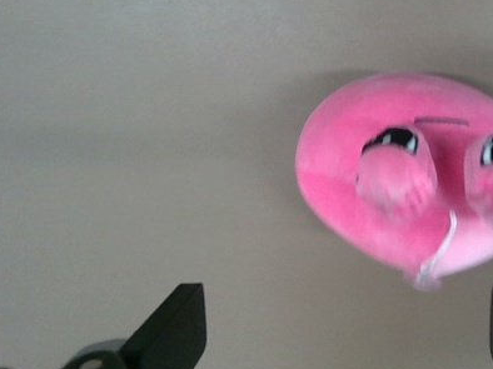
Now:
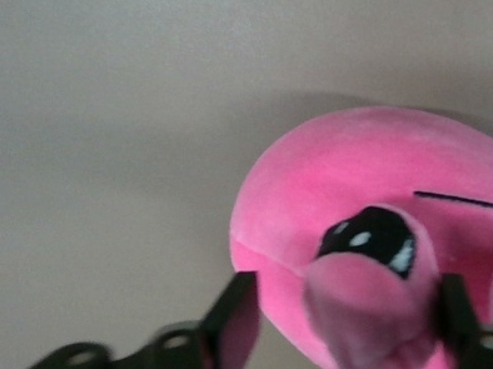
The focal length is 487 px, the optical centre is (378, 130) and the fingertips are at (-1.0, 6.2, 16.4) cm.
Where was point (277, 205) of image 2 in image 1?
[328, 140]
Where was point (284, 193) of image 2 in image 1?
[332, 132]
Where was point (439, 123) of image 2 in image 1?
[429, 78]
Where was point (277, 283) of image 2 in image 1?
[334, 191]
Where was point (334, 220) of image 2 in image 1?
[368, 140]
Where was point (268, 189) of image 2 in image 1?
[320, 132]
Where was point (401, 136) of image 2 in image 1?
[403, 87]
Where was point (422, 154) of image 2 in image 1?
[418, 96]
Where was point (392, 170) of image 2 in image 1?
[399, 107]
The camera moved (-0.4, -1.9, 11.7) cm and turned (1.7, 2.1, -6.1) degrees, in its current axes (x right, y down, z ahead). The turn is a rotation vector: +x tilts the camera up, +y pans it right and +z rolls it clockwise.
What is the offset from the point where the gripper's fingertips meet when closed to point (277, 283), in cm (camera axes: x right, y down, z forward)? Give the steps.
Same point in image 1: (334, 191)
Lens distortion: small
Without the rotation = (334, 191) rotated by (-1.7, -2.1, 6.1) degrees = (309, 200)
Shift in y = 200 - 283 = -83 px
Pixels from centre = 200 - 130 = 70 px
Depth = (focal length × move down - pixels from centre × move ahead) / shift = (487 × (-1.9) - 70 × 11.7) / (-83) = (-925.3 - 819) / (-83) = -1744.3 / (-83) = 21.0 cm
Right of the camera = (x - centre x) × depth / focal length = (277 - 378) × 21.0 / 487 = -4.4 cm
Down from the camera = (y - centre y) × depth / focal length = (283 - 130) × 21.0 / 487 = 6.6 cm
Offset = (right, down, depth) - fingertips = (-4.4, 6.6, 21.0) - (-1.0, 6.2, 16.4) = (-3.4, 0.4, 4.6) cm
Between the fingers? no
